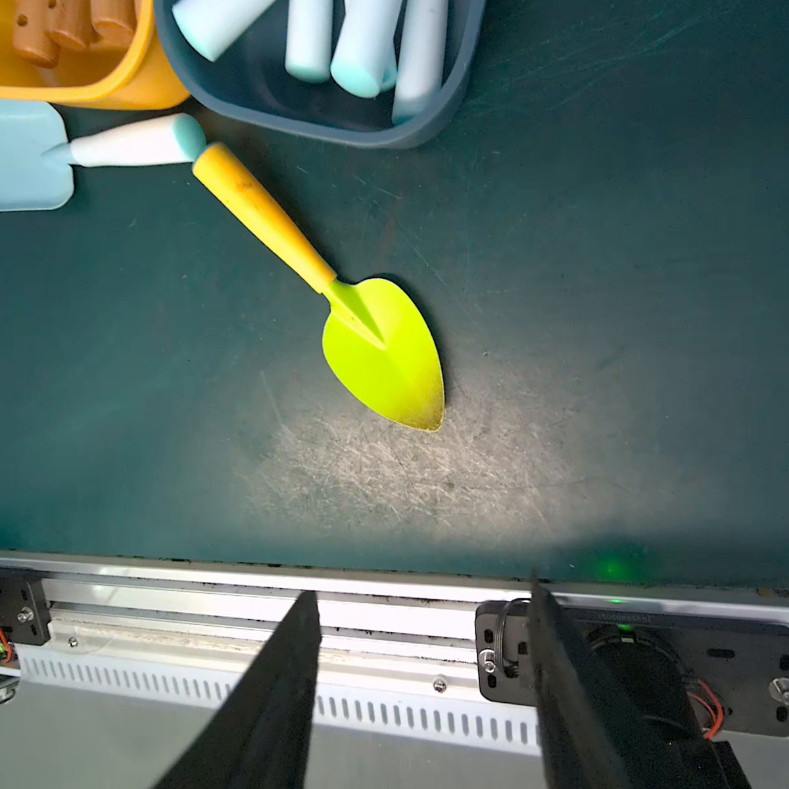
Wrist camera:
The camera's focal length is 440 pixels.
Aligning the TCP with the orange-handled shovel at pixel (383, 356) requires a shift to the left.
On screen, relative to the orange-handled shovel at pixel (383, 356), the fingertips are lower.
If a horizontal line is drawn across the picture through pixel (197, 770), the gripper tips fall above it.
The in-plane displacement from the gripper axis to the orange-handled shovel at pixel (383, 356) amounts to 3 cm left and 3 cm down.
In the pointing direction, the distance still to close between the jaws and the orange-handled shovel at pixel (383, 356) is 21 cm.
